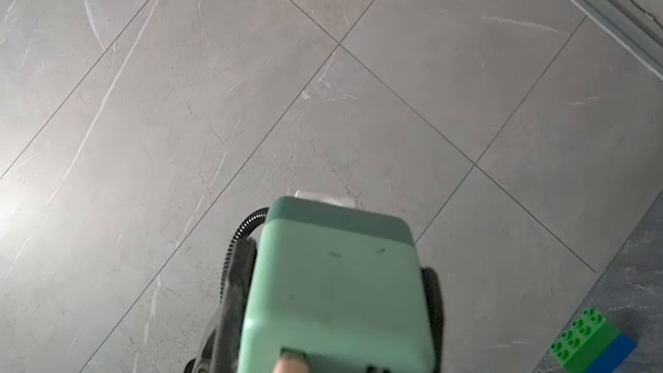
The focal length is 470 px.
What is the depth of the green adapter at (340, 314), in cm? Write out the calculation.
Actual span ≈ 3.9 cm
Edge pixels: (248, 296), (430, 332)
Span in the image = √((430 − 248)² + (332 − 296)²) = 186 px
Distance from the camera = focal length × actual span ÷ span in the image = 470 × 3.9 ÷ 186 = 9.9 cm
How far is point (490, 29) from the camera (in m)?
0.69
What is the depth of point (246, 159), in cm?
66.5
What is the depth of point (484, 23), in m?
0.69
